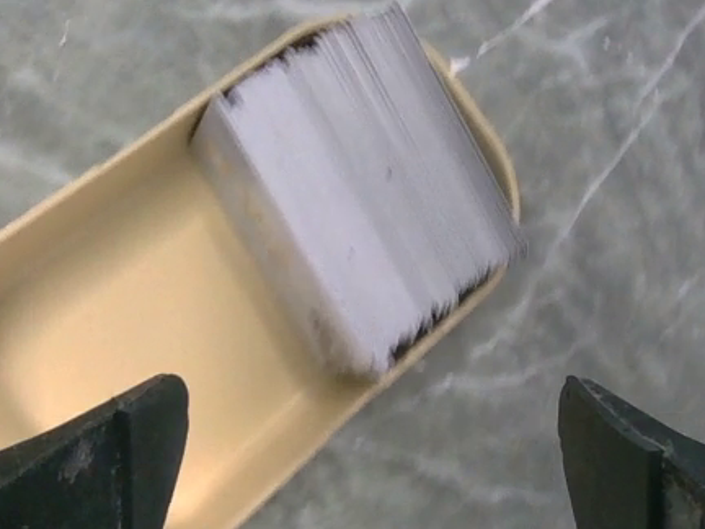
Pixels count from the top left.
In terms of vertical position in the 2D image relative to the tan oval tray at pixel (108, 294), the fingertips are further down.
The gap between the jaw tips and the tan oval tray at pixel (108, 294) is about 0.122 m.
